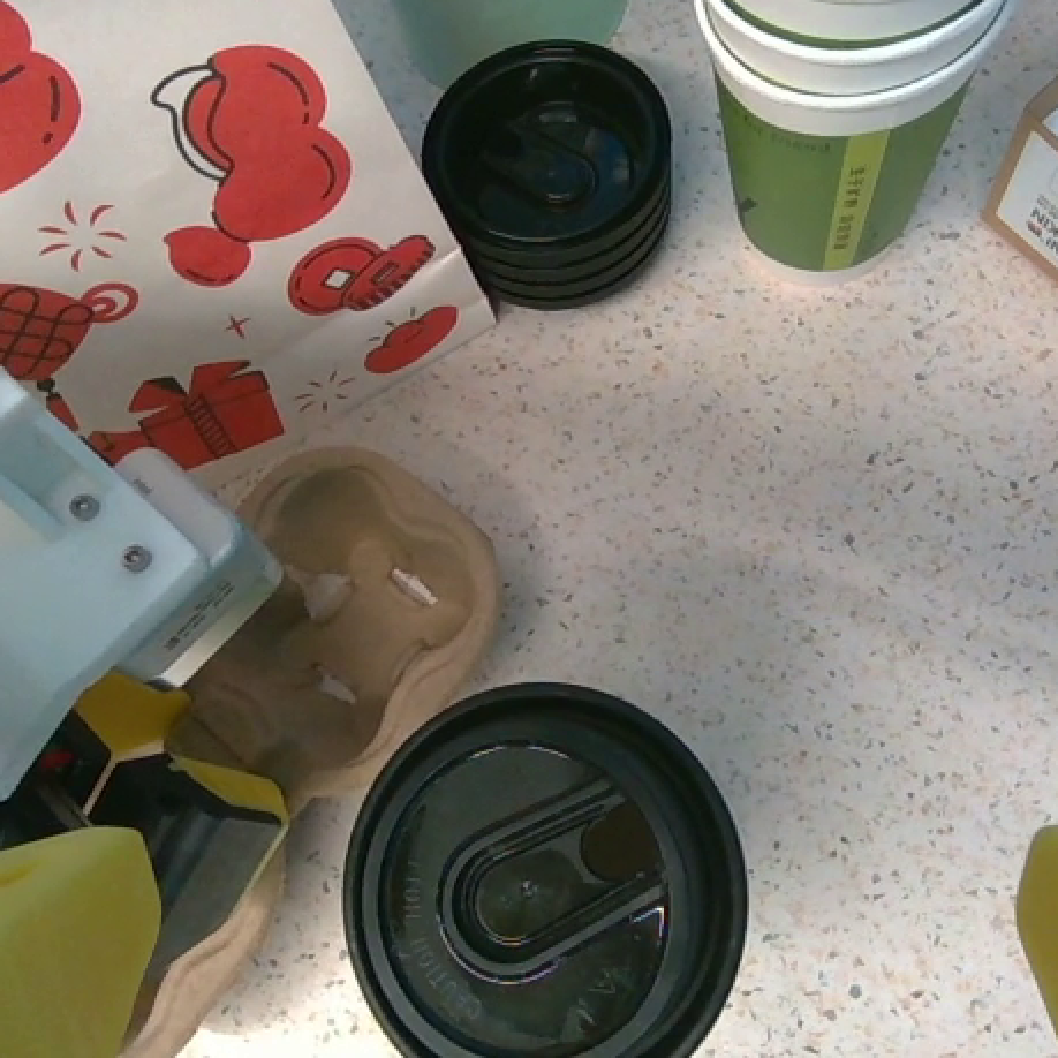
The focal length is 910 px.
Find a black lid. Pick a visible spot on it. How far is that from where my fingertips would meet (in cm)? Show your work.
Where the fingertips would meet: at (583, 872), depth ≈ 9.3 cm
Black lid: at (549, 874), depth ≈ 18.5 cm
Forward = object depth - fingertip depth = 18.5 - 9.3 = 9.2 cm
Right of the fingertips ≈ -0.6 cm
Down from the fingertips ≈ 3.5 cm
Distance = √(forward² + right² + down²) = √(9.2² + (-0.6)² + 3.5²) = 9.9 cm
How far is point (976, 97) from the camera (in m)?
0.358
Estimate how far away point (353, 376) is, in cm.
34.8
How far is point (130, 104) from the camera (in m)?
0.214
